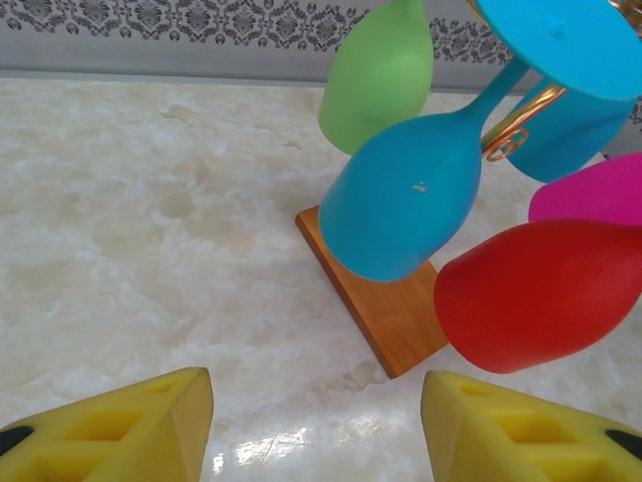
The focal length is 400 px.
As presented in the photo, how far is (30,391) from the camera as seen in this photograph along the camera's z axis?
33.3 centimetres

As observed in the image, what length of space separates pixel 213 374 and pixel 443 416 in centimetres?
33.5

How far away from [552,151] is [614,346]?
13.54 inches

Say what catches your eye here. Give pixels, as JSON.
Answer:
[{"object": "scrolled gold-wire rack", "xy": [391, 322]}]

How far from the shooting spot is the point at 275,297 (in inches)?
16.91

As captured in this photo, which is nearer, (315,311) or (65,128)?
(315,311)

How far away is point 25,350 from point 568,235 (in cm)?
42.4

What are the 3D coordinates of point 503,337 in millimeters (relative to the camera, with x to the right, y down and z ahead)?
(107, 53, 223)

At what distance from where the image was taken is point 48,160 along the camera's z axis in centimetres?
43.7

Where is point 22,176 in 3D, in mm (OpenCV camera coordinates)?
(-315, -73, 421)

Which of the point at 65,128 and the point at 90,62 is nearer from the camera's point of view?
the point at 65,128

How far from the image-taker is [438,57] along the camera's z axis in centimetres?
66.4

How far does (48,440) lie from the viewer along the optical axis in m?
0.060

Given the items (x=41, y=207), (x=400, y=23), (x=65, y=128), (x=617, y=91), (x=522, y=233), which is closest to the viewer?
(x=617, y=91)

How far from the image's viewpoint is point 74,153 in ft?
1.474

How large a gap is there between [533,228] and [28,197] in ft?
1.533

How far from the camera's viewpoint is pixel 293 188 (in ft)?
1.659

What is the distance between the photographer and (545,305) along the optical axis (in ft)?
0.652
